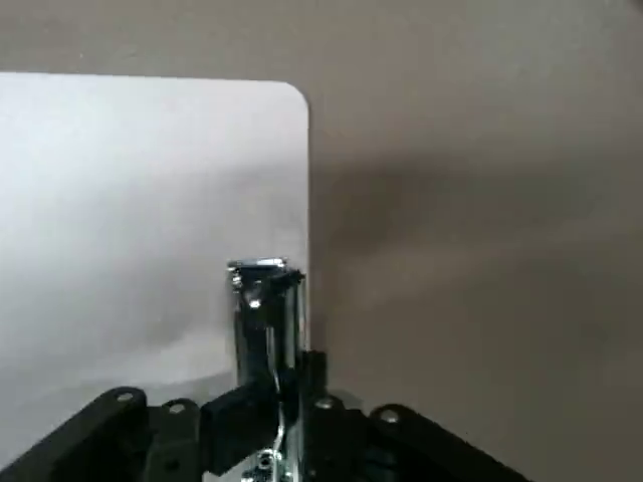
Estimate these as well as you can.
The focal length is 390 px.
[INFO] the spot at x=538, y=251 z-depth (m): 0.156
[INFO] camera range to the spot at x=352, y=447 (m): 0.086
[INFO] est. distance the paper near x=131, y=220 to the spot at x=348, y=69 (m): 0.096
